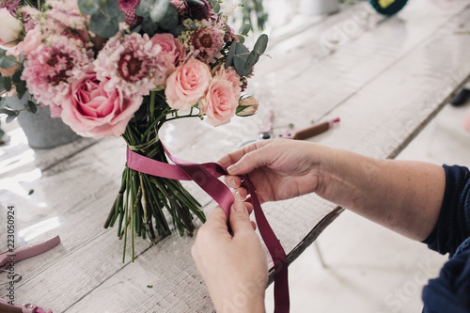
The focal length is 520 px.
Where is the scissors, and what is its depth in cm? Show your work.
Position in the image: (290, 133)
Edge pixels: (239, 145), (338, 121)
Apparent span = sqrt((338 - 239)**2 + (145 - 121)**2) = 102 px
Real span ~ 16.8 cm
Depth = focal length * real span / apparent span = 520 * 16.8 / 102 = 85.6 cm
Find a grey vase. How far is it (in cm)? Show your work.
Position in the image: (41, 125)
Edge pixels: (7, 100), (67, 143)
Apparent span = sqrt((67 - 7)**2 + (143 - 100)**2) = 74 px
Real span ~ 11.8 cm
Depth = focal length * real span / apparent span = 520 * 11.8 / 74 = 82.9 cm
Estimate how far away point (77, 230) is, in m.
0.710
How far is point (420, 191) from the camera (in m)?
0.694
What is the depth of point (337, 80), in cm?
101.9
